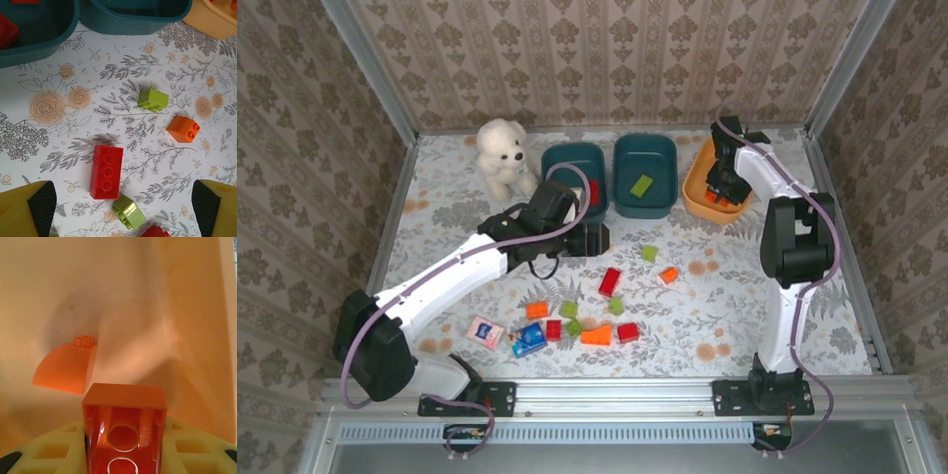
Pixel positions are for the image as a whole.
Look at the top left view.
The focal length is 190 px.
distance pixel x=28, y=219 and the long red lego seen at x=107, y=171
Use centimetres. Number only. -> 17.1
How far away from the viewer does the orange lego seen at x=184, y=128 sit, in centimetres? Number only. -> 28.9
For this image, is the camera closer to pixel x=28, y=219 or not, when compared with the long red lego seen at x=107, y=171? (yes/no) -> yes
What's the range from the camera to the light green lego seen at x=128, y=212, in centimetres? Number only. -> 23.2
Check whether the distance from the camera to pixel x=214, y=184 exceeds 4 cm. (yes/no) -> yes
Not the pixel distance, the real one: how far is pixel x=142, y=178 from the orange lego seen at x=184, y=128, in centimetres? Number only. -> 9.6
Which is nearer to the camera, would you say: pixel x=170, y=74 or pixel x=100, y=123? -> pixel x=100, y=123
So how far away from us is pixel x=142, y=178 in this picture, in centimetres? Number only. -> 27.9
